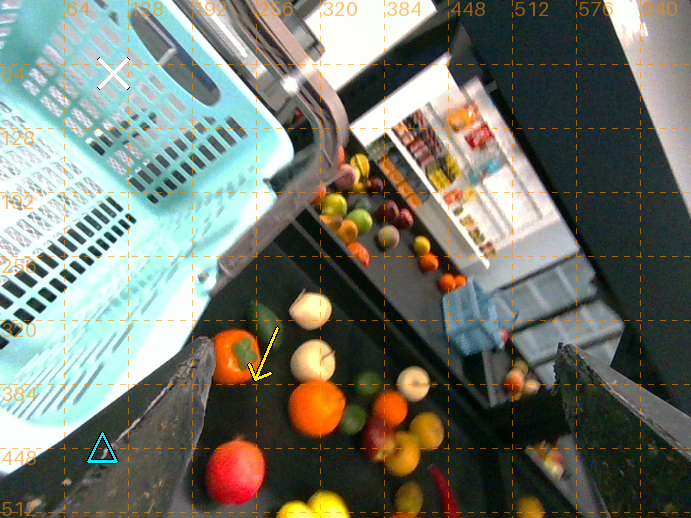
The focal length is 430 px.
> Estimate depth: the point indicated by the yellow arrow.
730 mm
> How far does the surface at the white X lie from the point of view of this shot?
410 mm
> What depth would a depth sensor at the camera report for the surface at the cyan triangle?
66 mm
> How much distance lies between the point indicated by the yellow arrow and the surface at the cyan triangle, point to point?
694 mm
